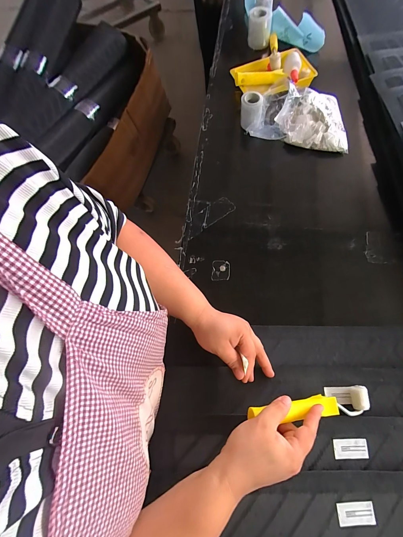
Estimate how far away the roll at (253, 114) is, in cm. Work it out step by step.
Edge pixels: (250, 91), (248, 131)
Actual size ~ 9.4 cm
Size in the image = sqrt((250 - 248)**2 + (131 - 91)**2) = 40 px
Focal length ~ 230 px
Depth = focal length * actual size / size in the image = 230 * 9.4 / 40 = 54.0 cm
